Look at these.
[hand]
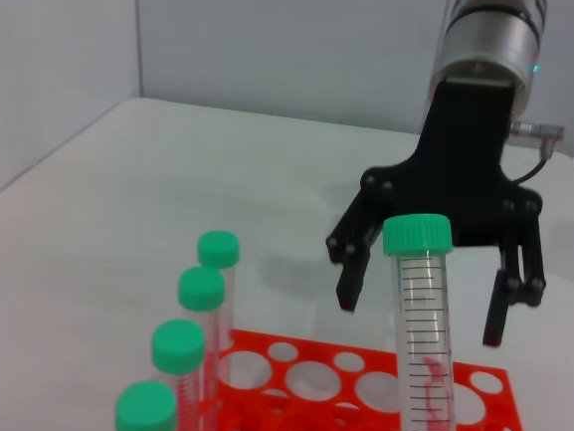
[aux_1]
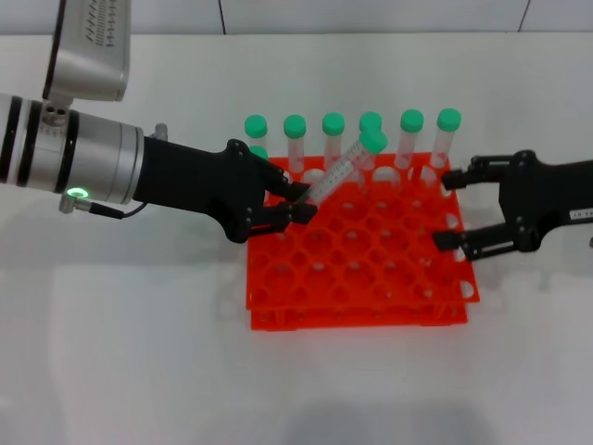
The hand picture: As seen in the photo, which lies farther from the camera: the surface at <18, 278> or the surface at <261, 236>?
The surface at <261, 236>
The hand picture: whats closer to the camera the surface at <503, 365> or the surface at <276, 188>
The surface at <503, 365>
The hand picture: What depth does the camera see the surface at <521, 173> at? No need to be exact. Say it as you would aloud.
Twenty-eight inches
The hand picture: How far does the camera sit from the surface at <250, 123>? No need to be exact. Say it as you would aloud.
Thirty inches
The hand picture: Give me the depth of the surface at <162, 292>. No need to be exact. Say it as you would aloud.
Seventeen inches
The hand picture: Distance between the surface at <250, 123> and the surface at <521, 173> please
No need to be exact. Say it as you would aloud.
Thirteen inches
